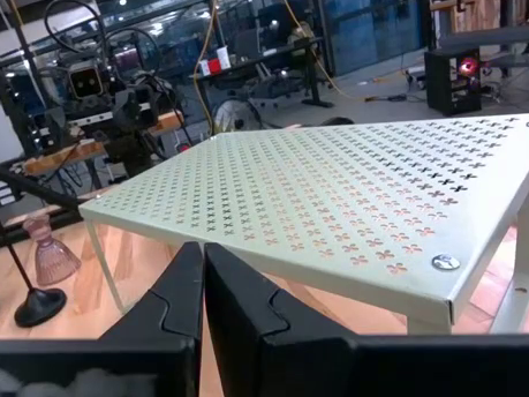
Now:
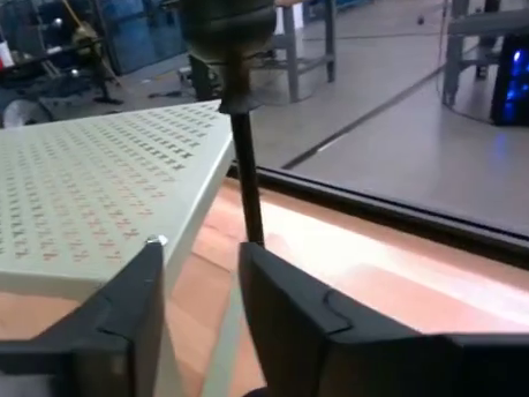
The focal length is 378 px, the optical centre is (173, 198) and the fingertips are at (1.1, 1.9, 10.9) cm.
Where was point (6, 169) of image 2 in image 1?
[246, 167]
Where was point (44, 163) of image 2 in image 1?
[281, 166]
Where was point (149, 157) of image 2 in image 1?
[416, 174]
